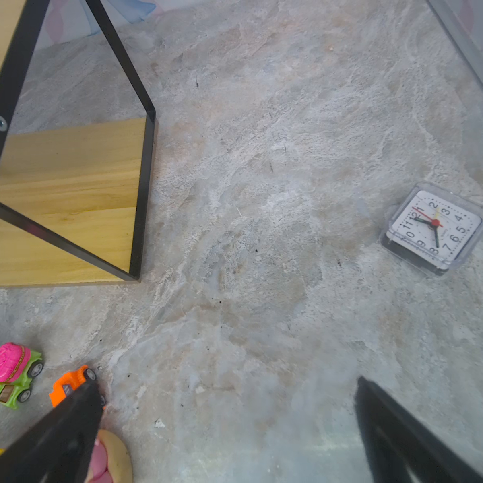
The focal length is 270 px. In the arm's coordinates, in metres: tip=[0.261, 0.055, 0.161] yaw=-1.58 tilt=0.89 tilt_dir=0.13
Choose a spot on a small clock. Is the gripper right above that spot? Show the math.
Small clock: pixel (432, 234)
Spot straight below the gripper: (255, 377)
Error right in the picture ~ 0.153 m
Error up in the picture ~ 0.100 m
Picture right, in the arm's axes = (cos(yaw), sin(yaw)) = (cos(-1.58), sin(-1.58)) = (-0.009, -1.000)
Picture up, in the arm's axes = (-sin(yaw), cos(yaw)) = (1.000, -0.009)
Move = error right * picture right + error up * picture up = 0.153 * (-0.009, -1.000) + 0.100 * (1.000, -0.009) = (0.099, -0.154) m
Goal = tip + move = (0.261, 0.055) + (0.099, -0.154) = (0.360, -0.099) m
Distance to move = sqrt(0.099**2 + (-0.154)**2) = 0.183 m
Lined up (within 0.02 m)? 0.183 >= 0.02, so no
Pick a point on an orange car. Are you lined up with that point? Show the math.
Orange car: pixel (67, 381)
Spot straight below the gripper: (255, 377)
Error right in the picture ~ -0.158 m
Error up in the picture ~ -0.001 m
Picture right, in the arm's axes = (cos(yaw), sin(yaw)) = (cos(-1.58), sin(-1.58)) = (-0.009, -1.000)
Picture up, in the arm's axes = (-sin(yaw), cos(yaw)) = (1.000, -0.009)
Move = error right * picture right + error up * picture up = -0.158 * (-0.009, -1.000) + (-0.001) * (1.000, -0.009) = (0.000, 0.158) m
Goal = tip + move = (0.261, 0.055) + (0.000, 0.158) = (0.261, 0.213) m
Distance to move = sqrt(0.000**2 + 0.158**2) = 0.158 m
Lined up (within 0.02 m)? 0.158 >= 0.02, so no
